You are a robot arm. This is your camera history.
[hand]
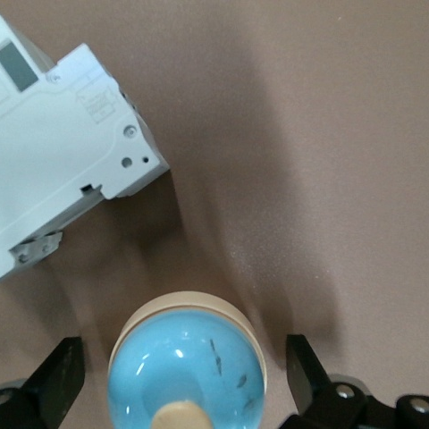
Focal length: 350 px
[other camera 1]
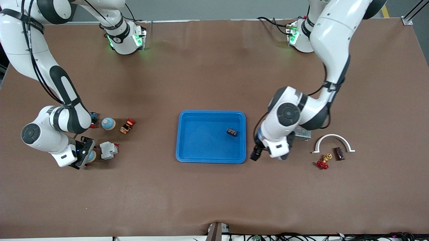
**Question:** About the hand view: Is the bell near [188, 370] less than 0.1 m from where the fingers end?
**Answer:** Yes.

